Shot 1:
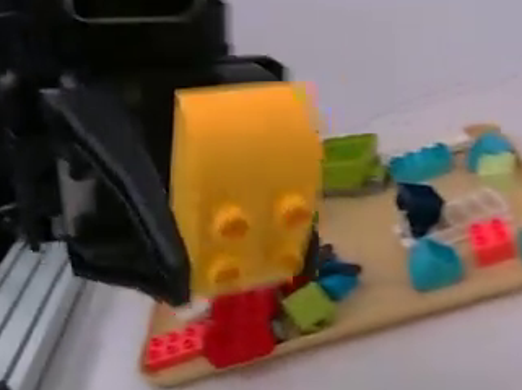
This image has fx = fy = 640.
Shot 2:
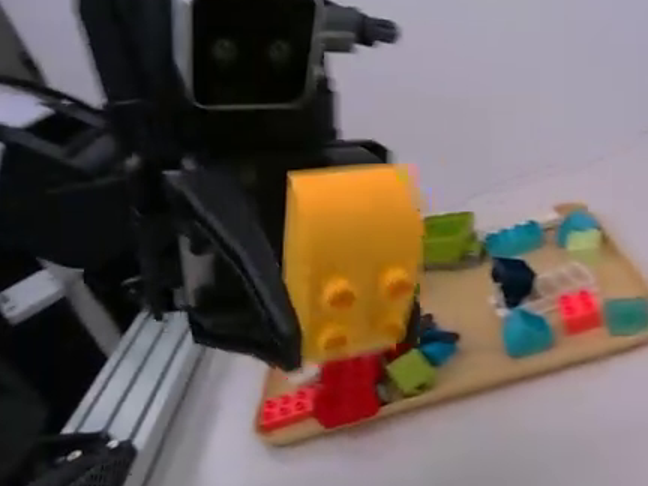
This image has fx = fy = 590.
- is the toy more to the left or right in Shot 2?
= right
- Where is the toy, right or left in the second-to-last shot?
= right
